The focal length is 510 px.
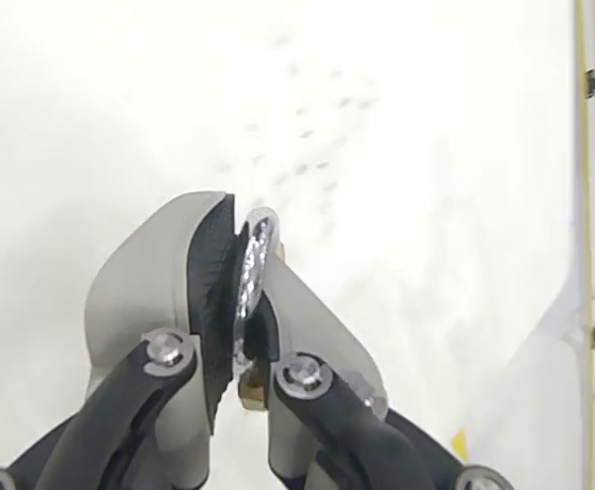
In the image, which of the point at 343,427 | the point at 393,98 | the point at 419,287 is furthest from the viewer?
the point at 419,287

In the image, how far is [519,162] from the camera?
0.42 metres

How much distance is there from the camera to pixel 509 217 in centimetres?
42.4

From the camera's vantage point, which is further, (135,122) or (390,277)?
(390,277)

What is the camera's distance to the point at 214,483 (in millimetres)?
216

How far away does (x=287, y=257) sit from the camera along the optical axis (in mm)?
228

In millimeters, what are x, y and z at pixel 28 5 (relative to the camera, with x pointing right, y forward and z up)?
(-76, 136, 68)

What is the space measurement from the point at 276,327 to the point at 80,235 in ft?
0.30

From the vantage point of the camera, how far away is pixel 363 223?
27.0 centimetres

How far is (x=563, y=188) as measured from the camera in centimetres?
52.3

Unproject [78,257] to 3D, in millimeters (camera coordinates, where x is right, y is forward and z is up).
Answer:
(-69, 156, -4)

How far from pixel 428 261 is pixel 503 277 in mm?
138

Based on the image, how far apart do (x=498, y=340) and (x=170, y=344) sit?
1.363 ft

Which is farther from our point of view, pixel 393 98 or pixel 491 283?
pixel 491 283

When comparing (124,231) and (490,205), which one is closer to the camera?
(124,231)

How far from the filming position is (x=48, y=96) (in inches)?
5.65

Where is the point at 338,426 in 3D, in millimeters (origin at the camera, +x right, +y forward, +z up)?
(6, 78, -28)

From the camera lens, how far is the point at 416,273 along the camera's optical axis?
318 millimetres

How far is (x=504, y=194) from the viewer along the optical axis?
0.41 metres

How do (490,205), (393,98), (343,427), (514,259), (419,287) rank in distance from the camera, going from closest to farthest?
1. (343,427)
2. (393,98)
3. (419,287)
4. (490,205)
5. (514,259)

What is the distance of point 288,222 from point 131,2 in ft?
0.35

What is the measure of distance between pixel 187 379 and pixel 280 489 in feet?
0.65

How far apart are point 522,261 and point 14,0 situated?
0.44 meters
